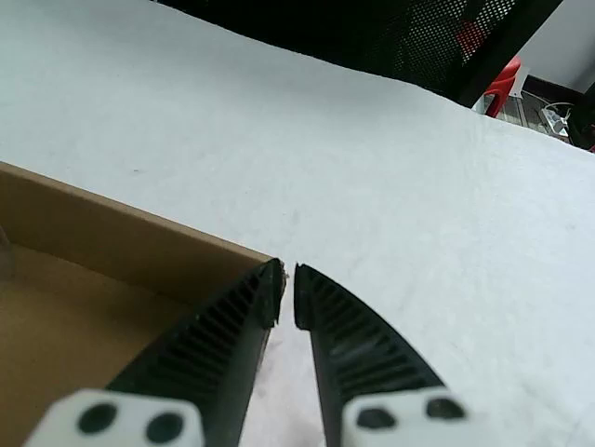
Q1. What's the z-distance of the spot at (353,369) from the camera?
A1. About 9 cm.

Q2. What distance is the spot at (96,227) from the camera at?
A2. About 17 cm.

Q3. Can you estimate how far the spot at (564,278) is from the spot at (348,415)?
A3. About 25 cm.

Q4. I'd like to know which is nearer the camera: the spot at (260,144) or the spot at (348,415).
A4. The spot at (348,415).

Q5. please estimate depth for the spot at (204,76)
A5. About 31 cm.

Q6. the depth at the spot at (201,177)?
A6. About 25 cm.

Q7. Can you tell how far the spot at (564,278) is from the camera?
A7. About 27 cm.

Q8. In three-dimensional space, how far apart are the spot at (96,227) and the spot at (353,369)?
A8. About 12 cm.

